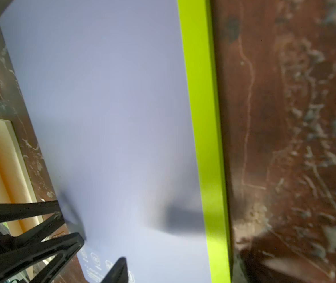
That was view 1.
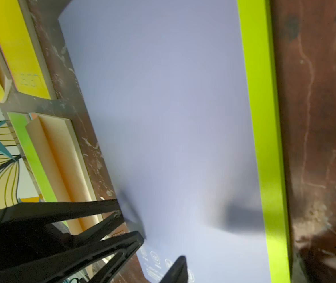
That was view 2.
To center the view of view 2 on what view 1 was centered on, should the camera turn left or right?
right
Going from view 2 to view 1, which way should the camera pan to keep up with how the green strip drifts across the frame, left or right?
left
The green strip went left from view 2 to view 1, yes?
yes
